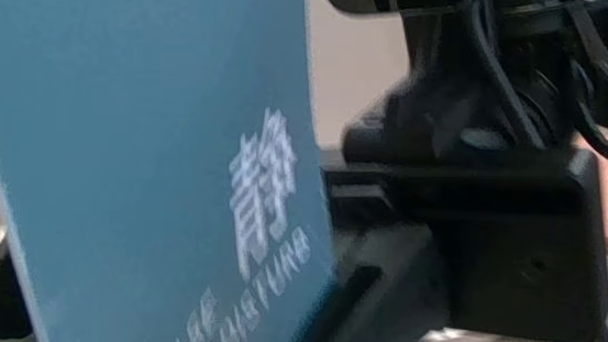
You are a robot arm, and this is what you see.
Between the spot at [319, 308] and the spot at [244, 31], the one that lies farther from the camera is the spot at [319, 308].
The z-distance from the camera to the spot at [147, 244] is 11.1cm.
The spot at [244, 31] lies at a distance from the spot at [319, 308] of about 7.2cm.
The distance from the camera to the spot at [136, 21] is 10.2cm.
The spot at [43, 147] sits 8.9cm from the camera.
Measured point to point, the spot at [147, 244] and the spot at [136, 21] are 3.4cm apart.
